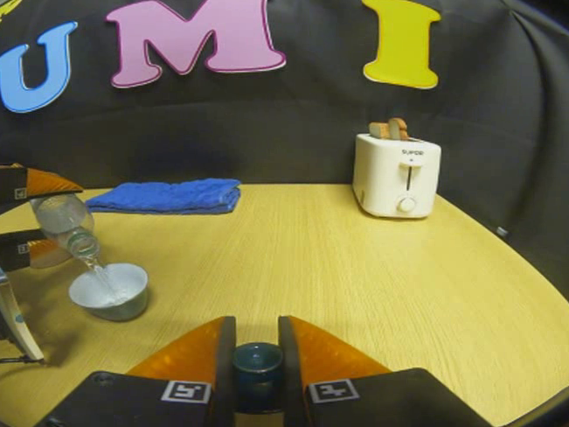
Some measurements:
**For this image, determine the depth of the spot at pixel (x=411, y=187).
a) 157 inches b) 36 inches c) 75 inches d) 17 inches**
d)

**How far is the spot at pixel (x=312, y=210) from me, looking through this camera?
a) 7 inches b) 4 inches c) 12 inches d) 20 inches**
d)

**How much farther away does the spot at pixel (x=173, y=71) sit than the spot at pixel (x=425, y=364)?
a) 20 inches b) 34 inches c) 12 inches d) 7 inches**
c)

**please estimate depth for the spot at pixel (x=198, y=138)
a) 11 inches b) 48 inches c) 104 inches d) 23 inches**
d)

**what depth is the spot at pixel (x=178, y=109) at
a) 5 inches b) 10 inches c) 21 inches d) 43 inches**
c)

